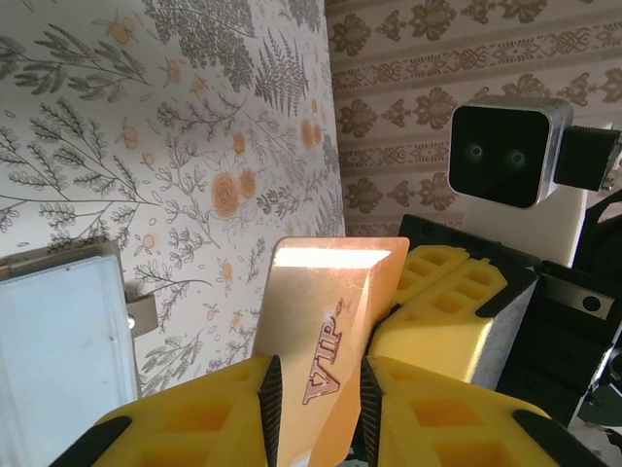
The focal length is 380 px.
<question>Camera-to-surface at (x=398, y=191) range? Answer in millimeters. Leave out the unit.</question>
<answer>685</answer>
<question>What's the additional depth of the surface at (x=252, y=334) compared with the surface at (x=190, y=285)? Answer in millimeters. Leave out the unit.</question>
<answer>83</answer>
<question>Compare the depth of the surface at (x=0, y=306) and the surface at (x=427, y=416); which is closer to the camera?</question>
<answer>surface at (x=427, y=416)</answer>
